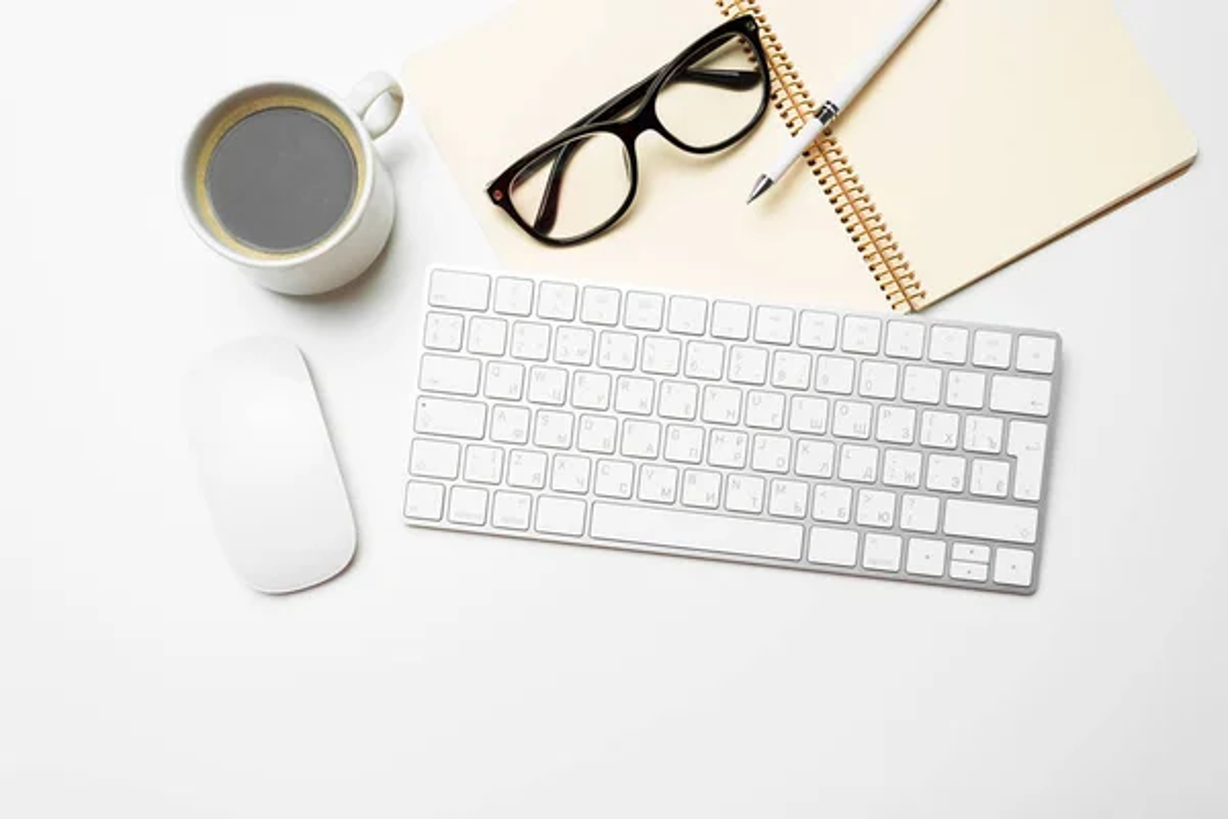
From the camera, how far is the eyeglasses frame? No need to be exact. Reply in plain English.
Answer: The range from the camera to the eyeglasses frame is 73 centimetres.
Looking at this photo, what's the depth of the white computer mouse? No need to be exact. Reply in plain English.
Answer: The camera sees the white computer mouse at a depth of 71 centimetres.
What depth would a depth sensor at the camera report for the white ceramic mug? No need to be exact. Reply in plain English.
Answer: The depth of the white ceramic mug is 69 centimetres.
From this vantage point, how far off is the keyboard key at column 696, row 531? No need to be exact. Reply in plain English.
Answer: The keyboard key at column 696, row 531 is at a depth of 73 centimetres.
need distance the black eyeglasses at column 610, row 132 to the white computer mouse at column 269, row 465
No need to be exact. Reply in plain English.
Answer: The white computer mouse at column 269, row 465 lies at a distance from the black eyeglasses at column 610, row 132 of about 21 centimetres.
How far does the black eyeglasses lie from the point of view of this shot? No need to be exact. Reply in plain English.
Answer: Relative to the camera, the black eyeglasses sits at a depth of 73 centimetres.
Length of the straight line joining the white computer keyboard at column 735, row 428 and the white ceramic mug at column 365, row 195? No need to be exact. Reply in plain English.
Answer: In the real scene, the white computer keyboard at column 735, row 428 and the white ceramic mug at column 365, row 195 are separated by 19 centimetres, point to point.
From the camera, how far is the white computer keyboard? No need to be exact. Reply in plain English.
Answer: Seen from the camera, the white computer keyboard lies at a depth of 73 centimetres.
